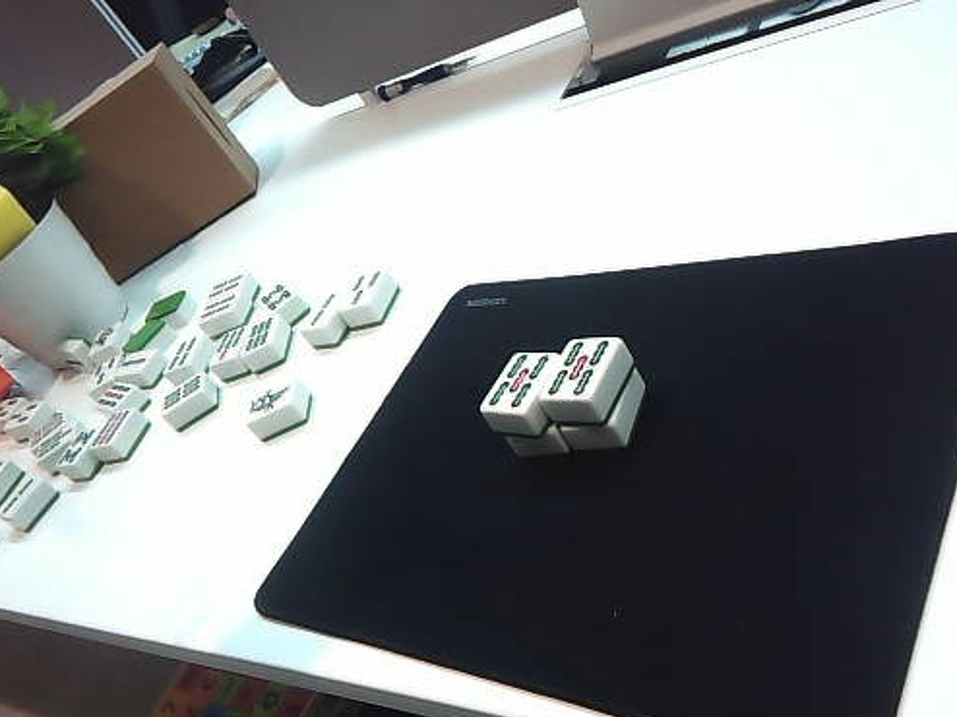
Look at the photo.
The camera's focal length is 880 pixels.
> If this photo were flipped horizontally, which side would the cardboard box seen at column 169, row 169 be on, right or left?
right
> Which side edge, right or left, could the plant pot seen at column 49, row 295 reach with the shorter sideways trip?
left
